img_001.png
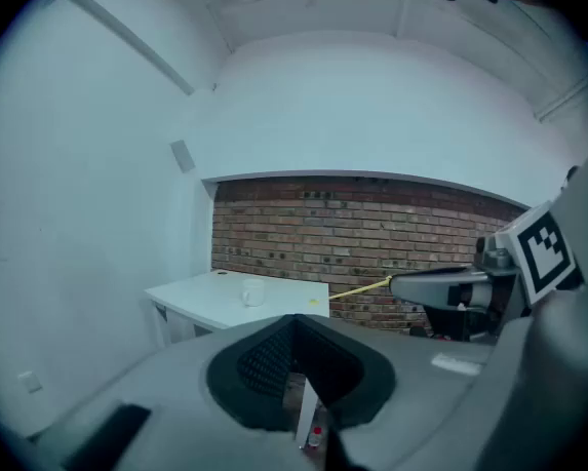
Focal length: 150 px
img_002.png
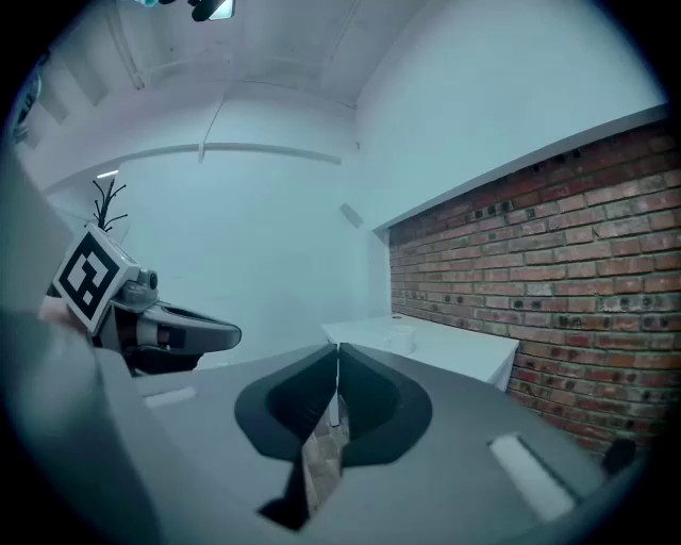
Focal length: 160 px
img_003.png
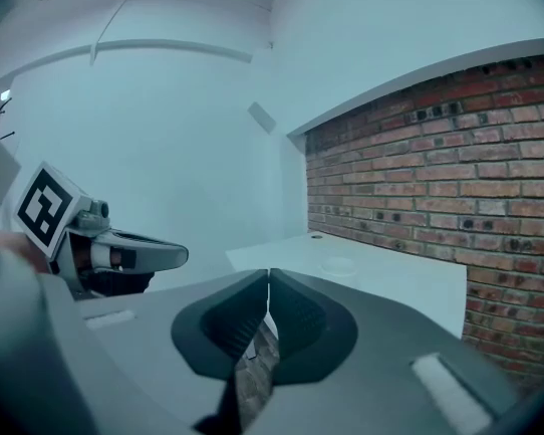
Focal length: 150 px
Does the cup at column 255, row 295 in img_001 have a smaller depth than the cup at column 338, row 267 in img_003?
No
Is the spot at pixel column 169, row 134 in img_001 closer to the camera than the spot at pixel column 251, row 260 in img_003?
No
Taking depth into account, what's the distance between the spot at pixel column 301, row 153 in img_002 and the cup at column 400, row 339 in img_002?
151.1 centimetres
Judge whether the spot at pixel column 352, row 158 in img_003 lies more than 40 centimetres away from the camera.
Yes
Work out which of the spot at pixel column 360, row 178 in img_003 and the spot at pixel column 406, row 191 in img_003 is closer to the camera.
The spot at pixel column 406, row 191 in img_003
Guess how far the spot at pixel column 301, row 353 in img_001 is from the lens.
9.2 centimetres
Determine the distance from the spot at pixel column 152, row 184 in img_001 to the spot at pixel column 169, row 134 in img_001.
36.7 centimetres
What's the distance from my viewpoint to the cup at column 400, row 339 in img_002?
51.1 centimetres
